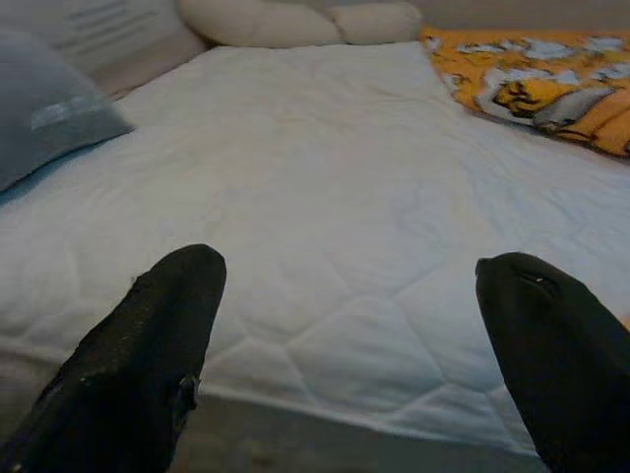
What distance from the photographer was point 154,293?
7.4 cm

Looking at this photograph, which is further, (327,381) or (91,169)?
(91,169)

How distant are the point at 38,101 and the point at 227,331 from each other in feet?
1.523

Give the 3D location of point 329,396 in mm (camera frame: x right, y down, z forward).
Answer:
(11, 151, 381)

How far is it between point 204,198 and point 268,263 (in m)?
0.166

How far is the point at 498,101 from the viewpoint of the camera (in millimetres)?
667

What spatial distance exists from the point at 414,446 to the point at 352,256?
0.195 m

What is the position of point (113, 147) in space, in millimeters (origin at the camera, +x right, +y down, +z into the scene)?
(-348, -154, 682)

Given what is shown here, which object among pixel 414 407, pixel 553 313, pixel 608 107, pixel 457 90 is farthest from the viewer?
pixel 457 90

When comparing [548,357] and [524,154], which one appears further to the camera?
[524,154]

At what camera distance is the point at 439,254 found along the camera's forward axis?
424 millimetres

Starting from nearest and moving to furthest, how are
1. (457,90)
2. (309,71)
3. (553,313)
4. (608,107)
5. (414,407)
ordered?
1. (553,313)
2. (414,407)
3. (608,107)
4. (457,90)
5. (309,71)

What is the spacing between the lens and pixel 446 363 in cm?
35.7

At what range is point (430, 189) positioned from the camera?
0.525 meters

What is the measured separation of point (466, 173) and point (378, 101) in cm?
32.4

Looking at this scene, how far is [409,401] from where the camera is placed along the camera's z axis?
1.203ft

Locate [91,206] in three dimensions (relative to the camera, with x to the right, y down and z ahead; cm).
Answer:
(-30.1, -4.1, 53.1)

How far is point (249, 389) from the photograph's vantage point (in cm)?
38.9

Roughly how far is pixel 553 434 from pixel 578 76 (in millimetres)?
995

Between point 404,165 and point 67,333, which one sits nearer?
point 67,333

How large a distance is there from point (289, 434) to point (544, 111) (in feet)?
1.912

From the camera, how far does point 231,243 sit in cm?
45.8

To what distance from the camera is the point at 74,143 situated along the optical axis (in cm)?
63.8
